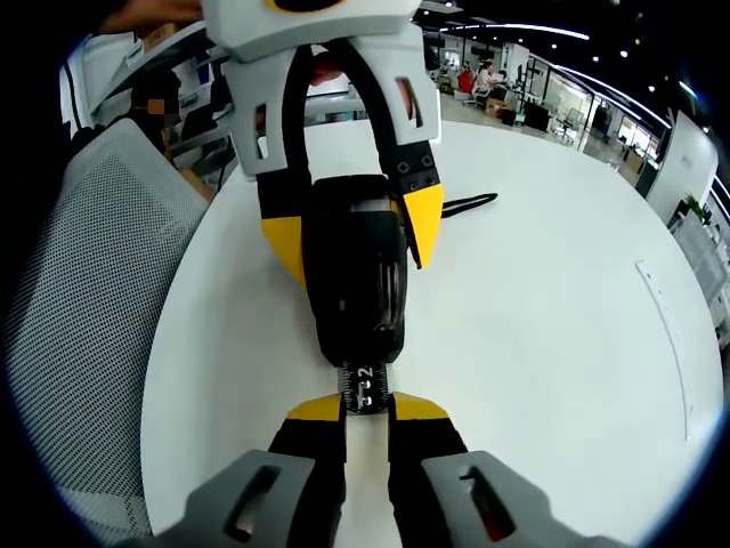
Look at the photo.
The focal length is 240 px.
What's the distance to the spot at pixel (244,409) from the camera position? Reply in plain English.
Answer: By my estimate, the spot at pixel (244,409) is 0.117 m from the camera.
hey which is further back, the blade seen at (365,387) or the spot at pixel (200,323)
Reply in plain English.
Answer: Of the two, the blade seen at (365,387) and the spot at pixel (200,323), the farther is the spot at pixel (200,323).
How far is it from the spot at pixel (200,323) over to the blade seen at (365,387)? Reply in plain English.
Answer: The vector from the spot at pixel (200,323) to the blade seen at (365,387) has a length of 0.136 m.
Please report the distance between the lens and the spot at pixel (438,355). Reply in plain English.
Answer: Seen from the camera, the spot at pixel (438,355) lies at a depth of 0.138 m.
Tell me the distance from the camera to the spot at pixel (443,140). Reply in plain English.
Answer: The spot at pixel (443,140) is at a depth of 0.345 m.
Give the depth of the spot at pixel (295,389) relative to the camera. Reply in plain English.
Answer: The camera's distance to the spot at pixel (295,389) comes out to 0.126 m.
